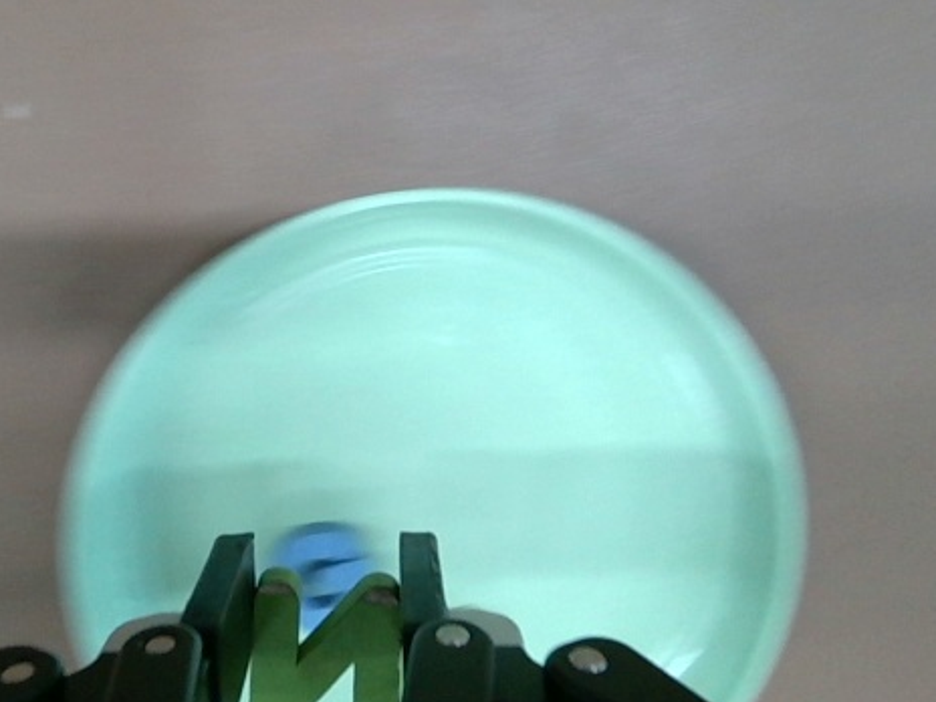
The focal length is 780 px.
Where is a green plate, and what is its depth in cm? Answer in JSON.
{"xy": [485, 370], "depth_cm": 22.4}
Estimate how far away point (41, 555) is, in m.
0.232
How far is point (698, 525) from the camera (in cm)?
22.9
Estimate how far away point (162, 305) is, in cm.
22.4
